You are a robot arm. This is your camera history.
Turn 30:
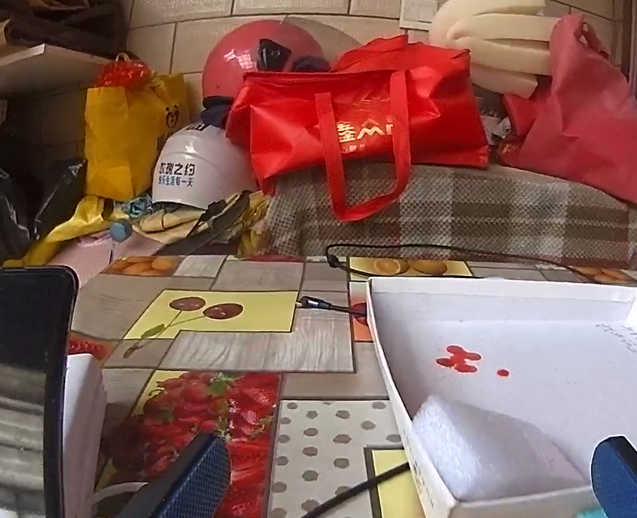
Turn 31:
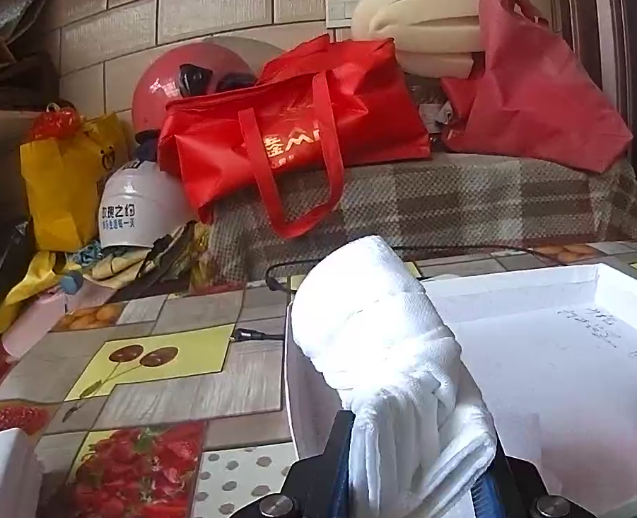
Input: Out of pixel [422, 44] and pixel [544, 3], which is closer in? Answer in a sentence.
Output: Pixel [422, 44] is closest.
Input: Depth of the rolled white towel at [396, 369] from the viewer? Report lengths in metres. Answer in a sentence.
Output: I'd say 0.106 m.
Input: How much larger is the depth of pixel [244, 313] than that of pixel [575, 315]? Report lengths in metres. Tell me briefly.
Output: 0.122 m, approximately.
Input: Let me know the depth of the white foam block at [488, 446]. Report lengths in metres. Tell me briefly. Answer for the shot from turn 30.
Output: 0.158 m, roughly.
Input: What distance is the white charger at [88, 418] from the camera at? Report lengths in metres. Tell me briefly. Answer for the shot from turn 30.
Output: Maybe 0.217 m.
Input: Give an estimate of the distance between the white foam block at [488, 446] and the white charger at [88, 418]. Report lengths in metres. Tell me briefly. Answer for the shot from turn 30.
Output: Roughly 0.216 m in a straight line.
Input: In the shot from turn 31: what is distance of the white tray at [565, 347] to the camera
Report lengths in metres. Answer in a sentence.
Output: I'd say 0.294 m.
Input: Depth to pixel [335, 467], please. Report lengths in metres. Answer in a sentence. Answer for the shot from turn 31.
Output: I'd say 0.088 m.
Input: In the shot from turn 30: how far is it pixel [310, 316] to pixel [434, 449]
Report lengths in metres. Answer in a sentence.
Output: I get 0.255 m.
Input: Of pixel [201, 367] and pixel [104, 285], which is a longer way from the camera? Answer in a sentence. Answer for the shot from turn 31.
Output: Pixel [104, 285] is more distant.
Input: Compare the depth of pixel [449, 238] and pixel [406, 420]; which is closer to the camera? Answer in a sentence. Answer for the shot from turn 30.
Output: Pretty sure it's pixel [406, 420].
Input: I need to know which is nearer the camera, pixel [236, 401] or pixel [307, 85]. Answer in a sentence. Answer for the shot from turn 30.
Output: Pixel [236, 401] is nearer.
